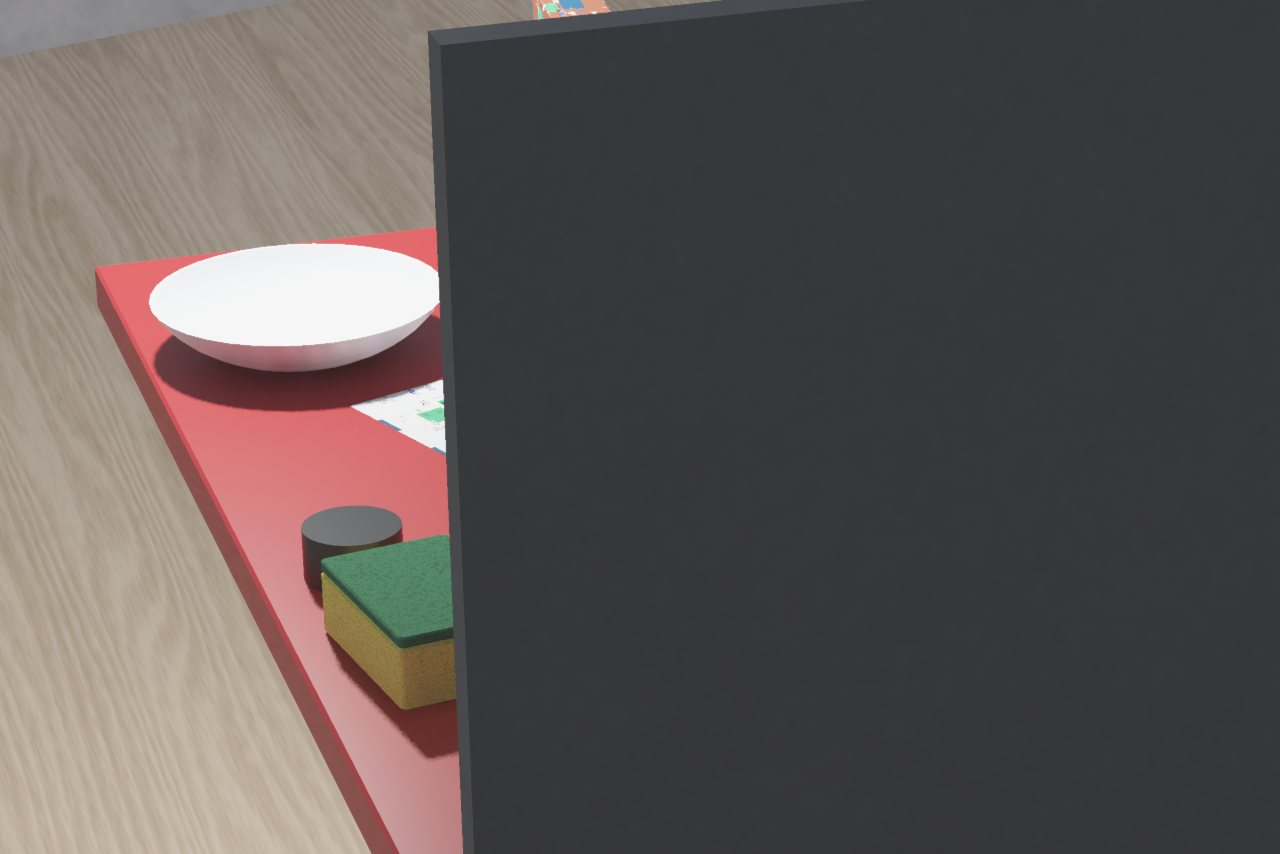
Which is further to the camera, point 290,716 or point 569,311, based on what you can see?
point 290,716

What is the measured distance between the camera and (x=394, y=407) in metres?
2.329

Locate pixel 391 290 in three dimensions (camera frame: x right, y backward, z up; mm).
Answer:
(-156, -2464, 85)

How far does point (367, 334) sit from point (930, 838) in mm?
777

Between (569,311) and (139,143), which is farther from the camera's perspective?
(139,143)

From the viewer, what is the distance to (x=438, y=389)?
2.355 meters

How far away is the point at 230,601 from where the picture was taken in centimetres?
377.6

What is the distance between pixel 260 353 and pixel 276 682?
1306mm

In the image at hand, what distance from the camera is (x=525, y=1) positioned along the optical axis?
5.680m

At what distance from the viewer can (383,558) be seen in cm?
202.6

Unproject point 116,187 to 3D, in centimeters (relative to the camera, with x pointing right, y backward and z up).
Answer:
(-65.7, -493.8, 30.1)

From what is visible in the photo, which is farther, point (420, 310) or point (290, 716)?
point (290, 716)

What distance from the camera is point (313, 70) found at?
538.6 cm

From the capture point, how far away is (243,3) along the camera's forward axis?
18.580ft

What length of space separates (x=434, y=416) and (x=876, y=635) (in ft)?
2.424

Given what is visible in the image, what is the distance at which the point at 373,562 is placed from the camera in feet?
6.633

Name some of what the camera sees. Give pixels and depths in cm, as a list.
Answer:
- sponge [396,617]: 195.9 cm

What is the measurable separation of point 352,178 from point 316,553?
2902 millimetres
